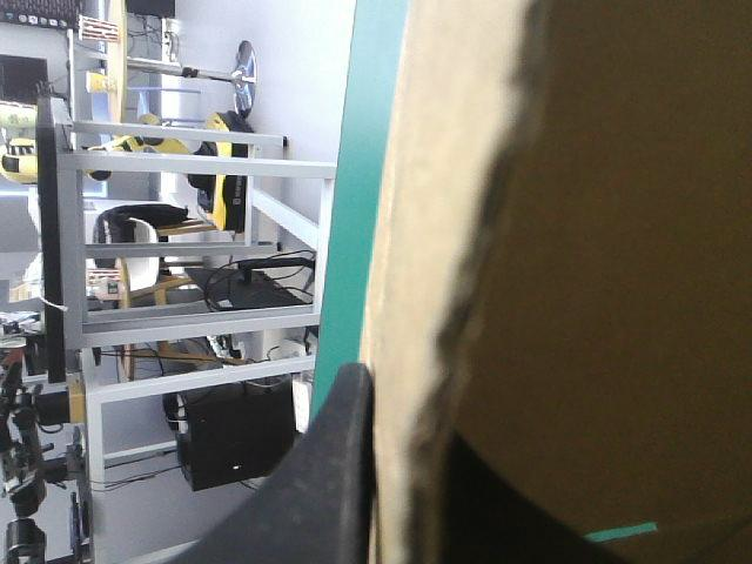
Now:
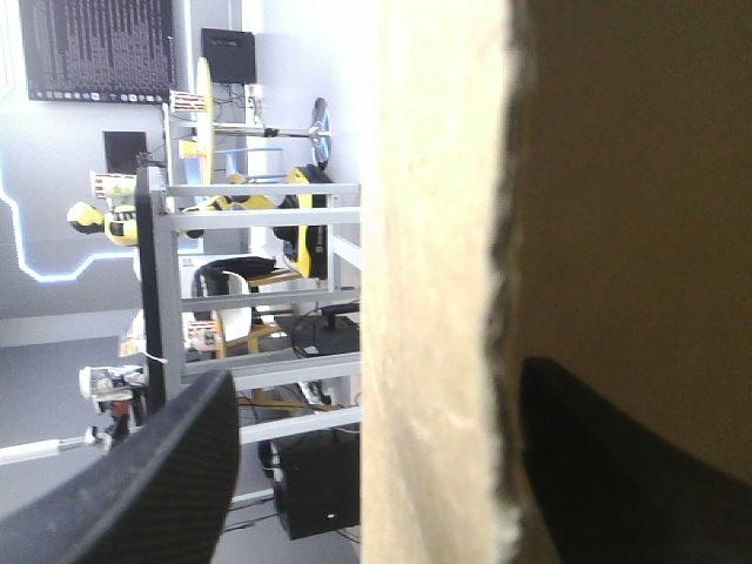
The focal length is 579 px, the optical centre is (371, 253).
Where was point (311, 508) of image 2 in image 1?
[216, 460]
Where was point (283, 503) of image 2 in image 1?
[187, 455]
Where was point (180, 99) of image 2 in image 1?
[90, 26]
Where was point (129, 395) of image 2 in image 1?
[23, 342]
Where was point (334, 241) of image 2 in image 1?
[253, 194]
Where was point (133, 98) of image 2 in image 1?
[33, 19]
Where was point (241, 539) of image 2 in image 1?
[140, 491]
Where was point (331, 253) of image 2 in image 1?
[250, 206]
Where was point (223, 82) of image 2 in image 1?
[138, 13]
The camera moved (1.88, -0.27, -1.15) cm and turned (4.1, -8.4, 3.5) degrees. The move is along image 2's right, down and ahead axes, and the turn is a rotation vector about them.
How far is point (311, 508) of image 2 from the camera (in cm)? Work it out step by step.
Same point in image 1: (216, 460)
Lens distortion: small
Without the rotation = (216, 460) rotated by (-4.1, 8.4, -3.5) degrees = (315, 508)
Disparity in x = 315 - 311 = 4 px, too small to triangulate
Depth ~ 219.1 cm
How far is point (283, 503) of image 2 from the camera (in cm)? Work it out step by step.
Same point in image 1: (187, 455)
Lens distortion: small
Without the rotation = (187, 455) rotated by (-4.1, 8.4, -3.5) degrees = (287, 503)
Disparity in x = 287 - 283 = 4 px, too small to triangulate
Depth ~ 219.1 cm
